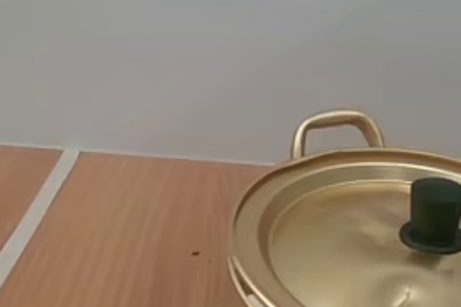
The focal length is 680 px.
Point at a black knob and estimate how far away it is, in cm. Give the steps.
Location: (437, 203)
Edges: (432, 252), (435, 178)
Size in the image = sqrt((435 - 432)^2 + (252 - 178)^2) = 74 px
True size: about 3.0 cm
Depth = focal length * true size / size in the image = 680 * 3.0 / 74 = 27.6 cm
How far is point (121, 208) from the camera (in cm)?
43.8
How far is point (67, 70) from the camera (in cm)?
47.2
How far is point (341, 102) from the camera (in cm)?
47.8
